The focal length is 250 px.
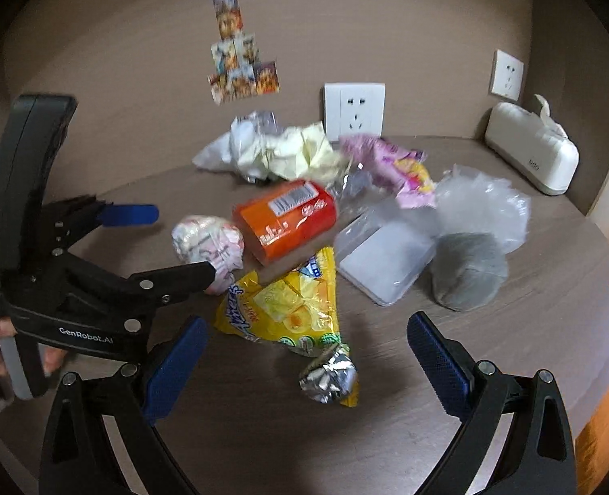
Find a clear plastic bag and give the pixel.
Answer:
(483, 208)

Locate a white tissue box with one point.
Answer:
(531, 159)

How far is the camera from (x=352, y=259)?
18.1 cm

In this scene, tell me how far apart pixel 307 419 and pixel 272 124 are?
259mm

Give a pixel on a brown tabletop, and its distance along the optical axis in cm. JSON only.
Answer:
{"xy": [388, 428], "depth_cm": 10.3}

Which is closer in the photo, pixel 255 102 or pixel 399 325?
pixel 399 325

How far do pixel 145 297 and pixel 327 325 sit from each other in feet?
0.30

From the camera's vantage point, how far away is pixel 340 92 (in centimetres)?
26.9

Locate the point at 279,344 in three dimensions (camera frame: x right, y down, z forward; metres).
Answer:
(-0.015, 0.059, 0.143)

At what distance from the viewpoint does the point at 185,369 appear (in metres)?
0.08

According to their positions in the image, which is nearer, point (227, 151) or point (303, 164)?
point (303, 164)

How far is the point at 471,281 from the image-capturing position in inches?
4.77

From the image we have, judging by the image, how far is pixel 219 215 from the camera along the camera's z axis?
23.1 cm

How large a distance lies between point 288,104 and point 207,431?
33.9 cm

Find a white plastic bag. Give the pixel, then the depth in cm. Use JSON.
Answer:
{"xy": [226, 149], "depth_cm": 25.0}

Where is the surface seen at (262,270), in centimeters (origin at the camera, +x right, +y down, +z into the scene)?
(-3.1, 1.7, 18.2)

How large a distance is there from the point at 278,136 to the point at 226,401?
22.8cm

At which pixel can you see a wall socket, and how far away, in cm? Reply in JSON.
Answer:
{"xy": [354, 109], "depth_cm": 28.8}

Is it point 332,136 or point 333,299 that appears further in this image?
point 332,136

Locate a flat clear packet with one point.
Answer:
(382, 260)

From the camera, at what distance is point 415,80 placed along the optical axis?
10.47 inches

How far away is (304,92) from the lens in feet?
0.89

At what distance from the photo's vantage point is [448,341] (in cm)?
8.0
